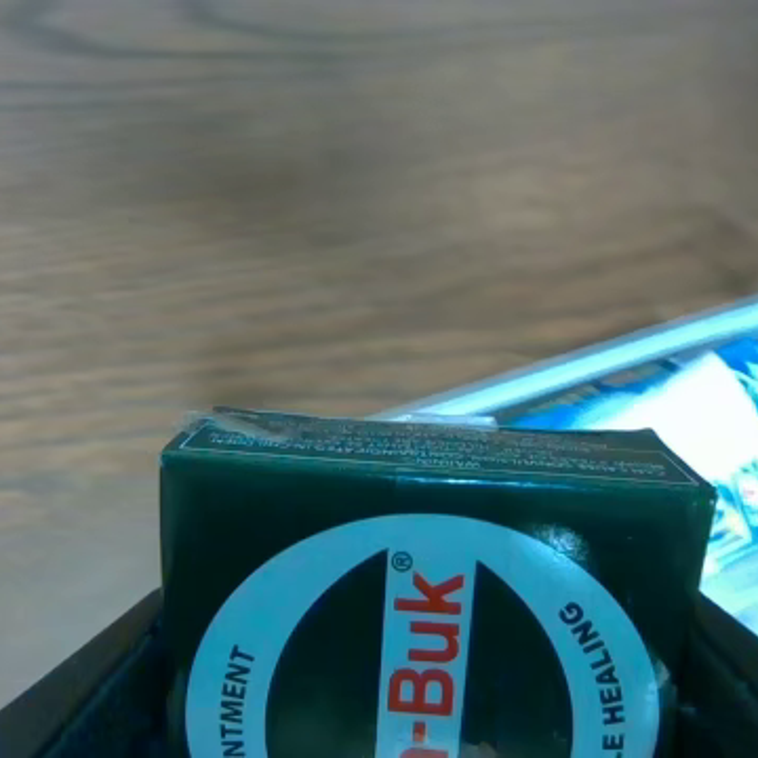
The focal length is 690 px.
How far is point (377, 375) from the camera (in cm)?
36.4
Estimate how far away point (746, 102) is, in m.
0.44
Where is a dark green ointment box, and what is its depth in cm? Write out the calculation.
Pixel: (432, 575)
Opposite edges: (165, 584), (697, 584)
Size in pixels = 697 - 165 = 532 px
Real size ≈ 5.9 cm
Depth = focal length * real size / size in pixels = 690 * 5.9 / 532 = 7.7 cm
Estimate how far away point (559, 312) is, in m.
0.39
